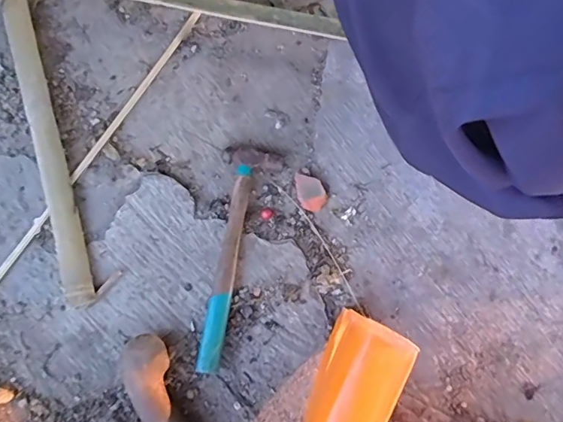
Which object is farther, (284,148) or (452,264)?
(284,148)

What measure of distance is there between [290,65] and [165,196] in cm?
25.1

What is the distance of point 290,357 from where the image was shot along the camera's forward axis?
1.848 ft

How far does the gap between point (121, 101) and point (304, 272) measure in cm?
34.8

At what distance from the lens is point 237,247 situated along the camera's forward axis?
582mm

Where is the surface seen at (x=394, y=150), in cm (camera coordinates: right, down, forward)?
(14.7, -7.9, 60.1)

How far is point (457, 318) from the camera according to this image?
0.551 meters

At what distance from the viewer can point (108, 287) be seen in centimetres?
57.9

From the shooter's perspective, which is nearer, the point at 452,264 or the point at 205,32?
the point at 452,264

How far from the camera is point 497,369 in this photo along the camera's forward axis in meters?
0.534

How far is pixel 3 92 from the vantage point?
64.0 cm

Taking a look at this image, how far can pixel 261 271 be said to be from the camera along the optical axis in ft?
1.914

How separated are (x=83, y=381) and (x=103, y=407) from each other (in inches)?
1.64

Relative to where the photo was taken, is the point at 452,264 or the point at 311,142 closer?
the point at 452,264

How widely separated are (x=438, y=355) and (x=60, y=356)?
18.23 inches

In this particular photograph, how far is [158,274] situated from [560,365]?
0.485 meters

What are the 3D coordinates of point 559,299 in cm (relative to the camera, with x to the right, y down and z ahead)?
(32.4, 10.2, 53.7)

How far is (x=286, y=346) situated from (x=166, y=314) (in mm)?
155

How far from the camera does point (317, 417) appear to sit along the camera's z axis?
0.947 ft

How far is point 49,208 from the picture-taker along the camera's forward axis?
592 mm

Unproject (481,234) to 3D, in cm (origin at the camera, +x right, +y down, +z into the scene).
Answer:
(24.4, 2.8, 56.3)
